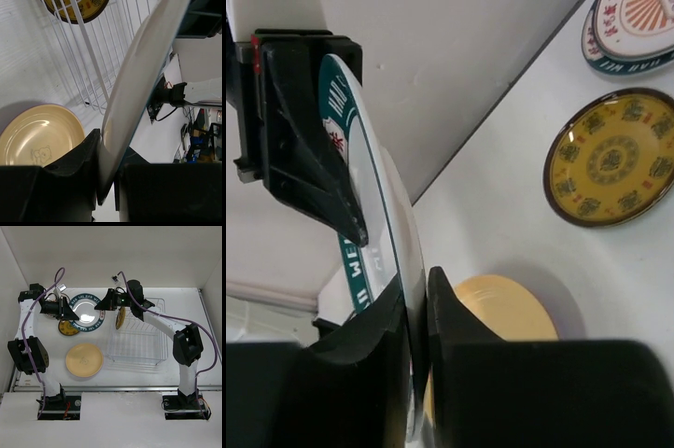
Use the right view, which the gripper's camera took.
how far do I still have to push forward to be even with the orange sunburst at pixel (658, 27)
Measure in m. Tell me briefly. 0.325 m forward.
What's the z-distance of the plate at pixel (373, 214) from the camera? Measure in m. Tell me briefly. Roughly 0.212 m from the viewpoint.
For alignment with the plate at pixel (373, 214), is a left correction of the hand required? Yes
Lateral offset direction of the orange sunburst at pixel (658, 27) relative to the TCP: left or right? Tell me briefly. For the orange sunburst at pixel (658, 27), it's right.
